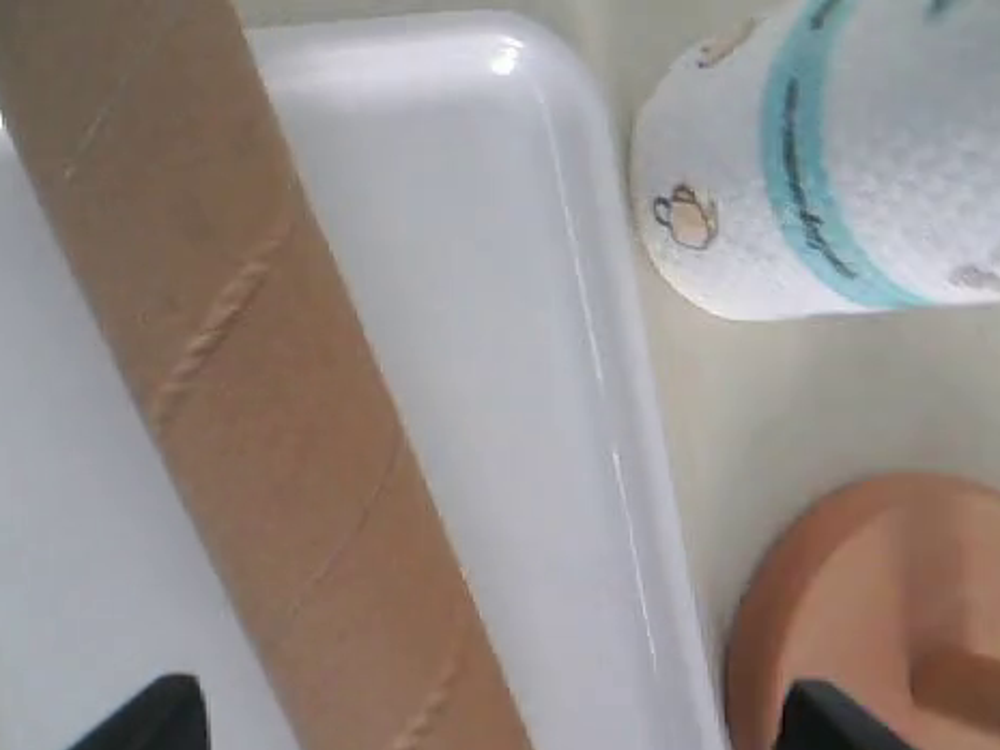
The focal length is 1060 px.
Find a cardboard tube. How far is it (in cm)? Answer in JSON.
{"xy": [138, 117], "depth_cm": 19.7}
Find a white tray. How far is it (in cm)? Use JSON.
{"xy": [39, 579], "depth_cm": 24.6}
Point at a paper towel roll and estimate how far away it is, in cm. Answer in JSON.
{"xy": [856, 155], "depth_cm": 21.8}
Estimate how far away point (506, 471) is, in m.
0.289
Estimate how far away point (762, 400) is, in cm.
32.0
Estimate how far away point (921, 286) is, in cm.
23.3
